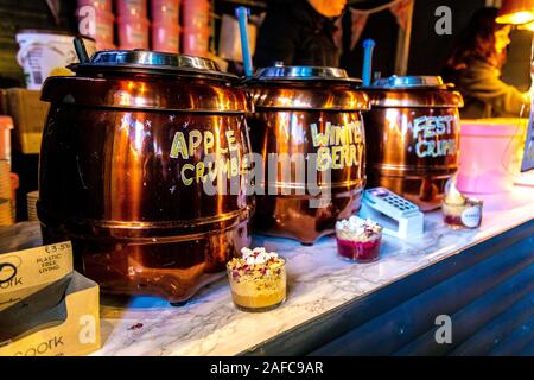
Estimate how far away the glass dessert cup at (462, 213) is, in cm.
140.0
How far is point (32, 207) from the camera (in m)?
1.369
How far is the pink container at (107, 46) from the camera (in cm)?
233.4
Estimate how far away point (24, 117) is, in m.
1.812
